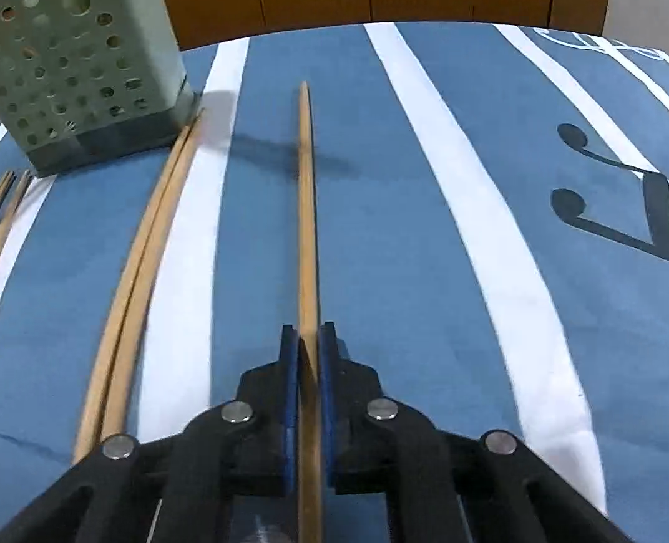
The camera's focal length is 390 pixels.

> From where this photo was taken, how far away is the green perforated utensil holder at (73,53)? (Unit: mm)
The distance from the camera to the green perforated utensil holder at (73,53) is 144 millimeters.
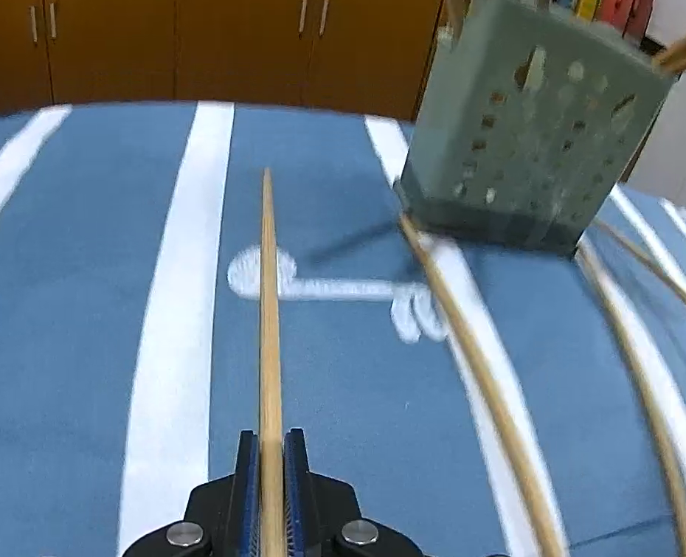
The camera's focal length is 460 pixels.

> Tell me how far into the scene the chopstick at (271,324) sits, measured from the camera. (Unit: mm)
From the lens, the chopstick at (271,324) is about 158 millimeters away.
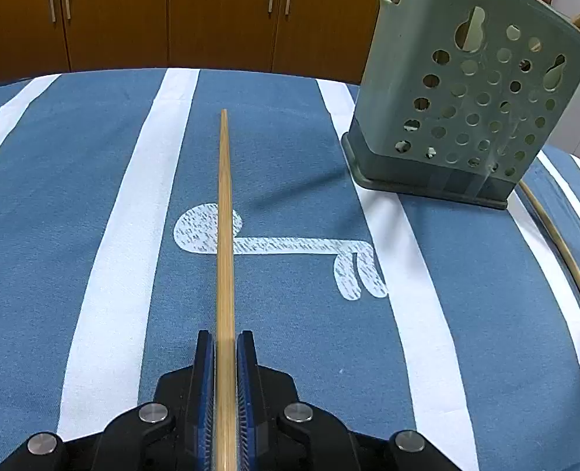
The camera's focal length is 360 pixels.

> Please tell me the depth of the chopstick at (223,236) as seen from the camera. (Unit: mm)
The camera sees the chopstick at (223,236) at a depth of 156 millimeters.
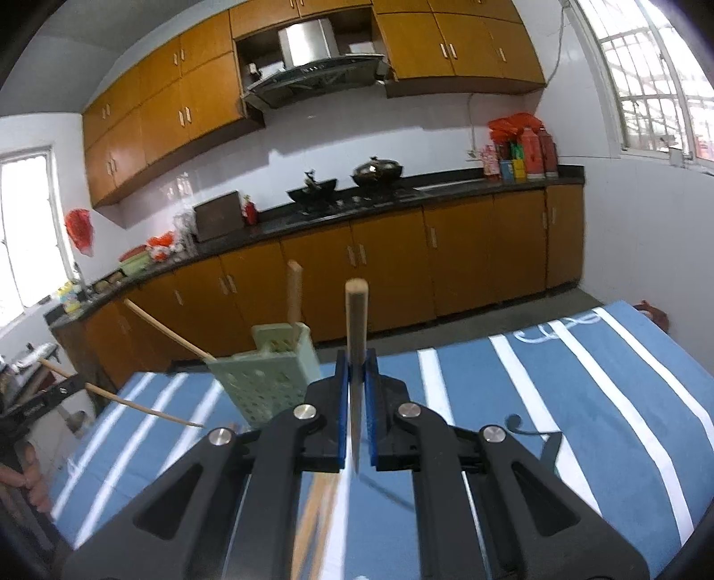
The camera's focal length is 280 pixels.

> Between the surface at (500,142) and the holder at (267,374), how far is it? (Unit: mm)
Straight-line distance, the holder at (267,374) to the surface at (500,142): 2058 millimeters.
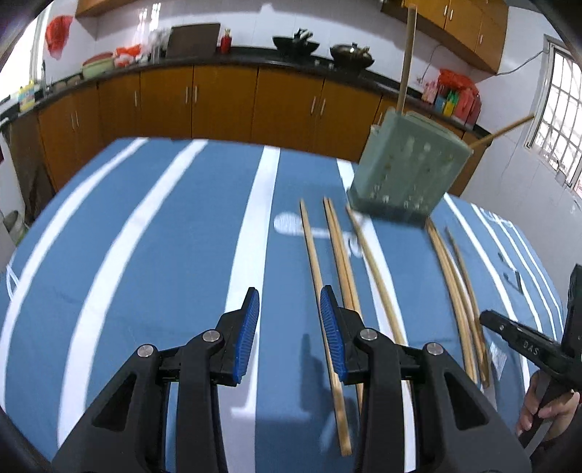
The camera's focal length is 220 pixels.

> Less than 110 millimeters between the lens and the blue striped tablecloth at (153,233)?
no
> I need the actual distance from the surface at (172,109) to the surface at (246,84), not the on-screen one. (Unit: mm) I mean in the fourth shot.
Going straight from the surface at (172,109) to the surface at (246,84) covers 529 millimeters.
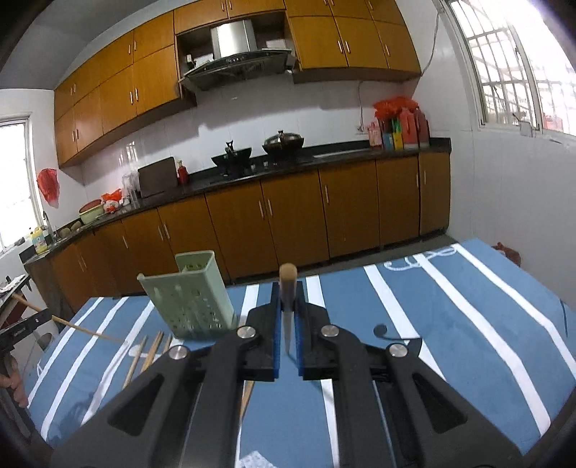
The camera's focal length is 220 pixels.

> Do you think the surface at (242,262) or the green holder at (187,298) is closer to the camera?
Between the surface at (242,262) and the green holder at (187,298), the one closer to the camera is the green holder at (187,298).
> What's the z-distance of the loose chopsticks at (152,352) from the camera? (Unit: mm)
The estimated depth of the loose chopsticks at (152,352) from the camera is 305 millimeters.
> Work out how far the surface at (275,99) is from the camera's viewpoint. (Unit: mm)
The depth of the surface at (275,99) is 1666 millimeters.
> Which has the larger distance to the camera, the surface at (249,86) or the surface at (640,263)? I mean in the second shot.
In terms of distance to the camera, between the surface at (249,86) and the surface at (640,263) the larger belongs to the surface at (249,86).
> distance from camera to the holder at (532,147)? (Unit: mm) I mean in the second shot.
The holder at (532,147) lies at roughly 225 millimeters from the camera.
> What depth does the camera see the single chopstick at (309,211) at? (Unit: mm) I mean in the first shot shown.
The distance from the camera to the single chopstick at (309,211) is 165 millimeters.
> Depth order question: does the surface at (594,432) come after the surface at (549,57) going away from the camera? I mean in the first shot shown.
no
